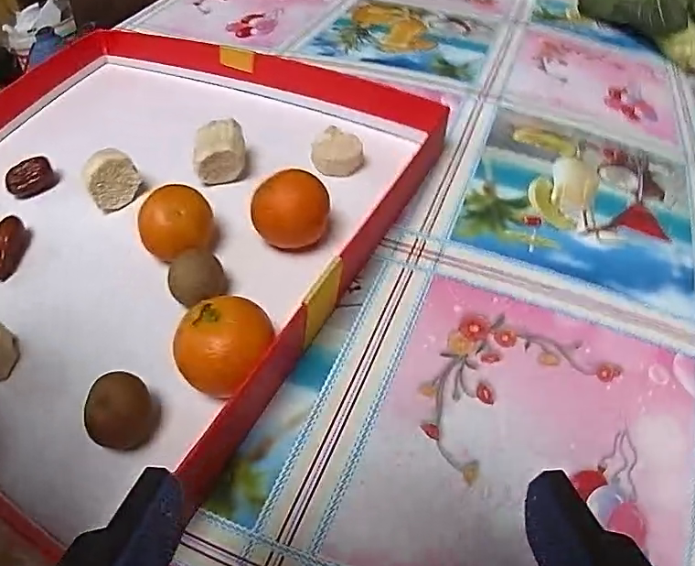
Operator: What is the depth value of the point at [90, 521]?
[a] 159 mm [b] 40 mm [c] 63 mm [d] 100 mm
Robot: a
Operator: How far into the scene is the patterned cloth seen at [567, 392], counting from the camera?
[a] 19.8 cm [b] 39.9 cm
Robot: a
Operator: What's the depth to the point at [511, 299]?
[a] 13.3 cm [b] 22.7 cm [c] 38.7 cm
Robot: b
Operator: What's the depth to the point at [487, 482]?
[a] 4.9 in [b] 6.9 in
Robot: b
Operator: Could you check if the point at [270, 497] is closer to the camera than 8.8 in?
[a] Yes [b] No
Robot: a
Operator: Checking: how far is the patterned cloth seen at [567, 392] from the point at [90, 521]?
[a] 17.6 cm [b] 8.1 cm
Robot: a
